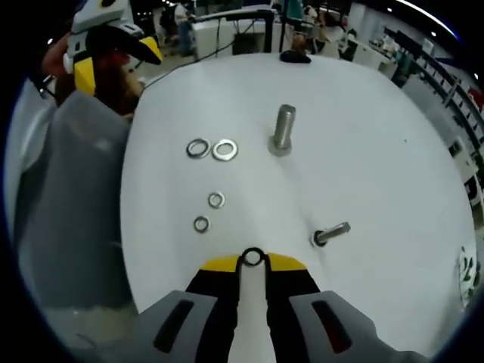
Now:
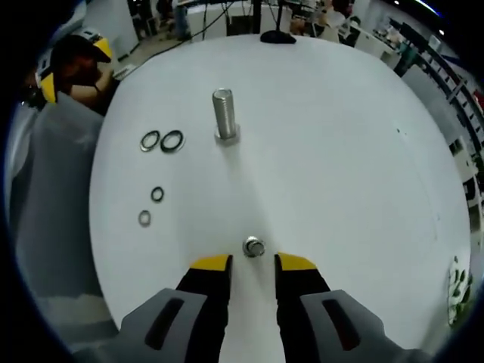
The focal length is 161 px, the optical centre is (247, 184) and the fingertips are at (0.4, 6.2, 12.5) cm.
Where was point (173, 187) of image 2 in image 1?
[231, 193]
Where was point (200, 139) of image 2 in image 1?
[253, 149]
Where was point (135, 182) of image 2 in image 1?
[188, 187]
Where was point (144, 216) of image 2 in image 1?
[201, 222]
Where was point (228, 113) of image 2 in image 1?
[289, 126]
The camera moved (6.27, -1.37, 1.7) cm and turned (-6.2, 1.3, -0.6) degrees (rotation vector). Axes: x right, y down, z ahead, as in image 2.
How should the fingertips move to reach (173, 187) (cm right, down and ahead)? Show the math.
Same point in image 1: (231, 193)
Lens distortion: too large to triangulate
Estimated depth ≈ 16.7 cm
Right of the camera ≈ -8.3 cm
Down from the camera ≈ 0.3 cm
Offset = (right, down, depth) - fingertips = (-8.3, 0.3, 16.7) - (0.4, 6.2, 12.5) = (-8.7, -5.9, 4.2) cm
Between the fingers? no
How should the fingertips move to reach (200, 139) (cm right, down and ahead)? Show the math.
Same point in image 1: (253, 149)
Lens distortion: small
Without the rotation = (253, 149) rotated by (6.2, -1.3, 0.6) degrees = (250, 130)
Disparity in x = 250 - 200 = 50 px
Pixels from centre = 250 - 247 = 3 px
Depth = (focal length × move right - pixels from centre × move ahead) / disparity = (161 × 6.27 - 3 × 1.7) / 50 = (1009.47 - 5.1) / 50 = 1004.37 / 50 = 20.1 cm
Right of the camera ≈ -6.2 cm
Down from the camera ≈ -5.9 cm
Offset = (right, down, depth) - fingertips = (-6.2, -5.9, 20.1) - (0.4, 6.2, 12.5) = (-6.6, -12.1, 7.6) cm
Between the fingers? no
